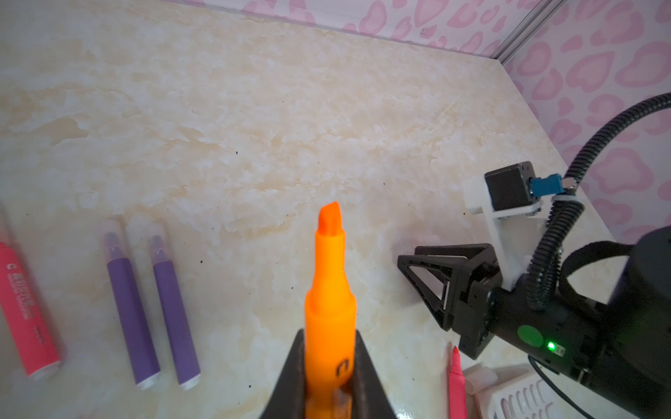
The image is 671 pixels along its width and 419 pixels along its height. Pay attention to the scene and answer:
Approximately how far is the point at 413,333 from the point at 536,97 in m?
0.681

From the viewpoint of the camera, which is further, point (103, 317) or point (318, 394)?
point (103, 317)

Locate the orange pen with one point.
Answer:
(330, 290)

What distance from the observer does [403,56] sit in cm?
48.3

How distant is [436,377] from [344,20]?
0.574 m

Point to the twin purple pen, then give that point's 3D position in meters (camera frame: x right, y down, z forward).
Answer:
[174, 311], at (-0.127, 0.080, 0.196)

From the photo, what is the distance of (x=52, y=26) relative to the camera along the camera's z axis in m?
0.276

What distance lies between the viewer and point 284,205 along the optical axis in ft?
0.906

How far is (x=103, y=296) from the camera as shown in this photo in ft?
0.640

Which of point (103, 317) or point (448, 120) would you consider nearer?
point (103, 317)

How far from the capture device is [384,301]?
26.8 cm

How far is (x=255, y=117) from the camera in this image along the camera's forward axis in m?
0.311

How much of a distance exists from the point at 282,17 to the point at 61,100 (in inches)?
13.88

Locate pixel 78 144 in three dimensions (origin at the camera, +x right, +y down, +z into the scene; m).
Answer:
(-0.248, -0.060, 0.234)

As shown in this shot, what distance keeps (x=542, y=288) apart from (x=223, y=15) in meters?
0.504

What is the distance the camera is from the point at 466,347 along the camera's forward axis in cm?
19.9

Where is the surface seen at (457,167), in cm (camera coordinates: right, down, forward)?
(22.4, -6.7, 40.0)

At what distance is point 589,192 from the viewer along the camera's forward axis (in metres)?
0.527

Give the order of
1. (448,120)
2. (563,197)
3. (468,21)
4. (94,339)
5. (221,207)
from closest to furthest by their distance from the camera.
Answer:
(563,197) < (94,339) < (221,207) < (448,120) < (468,21)
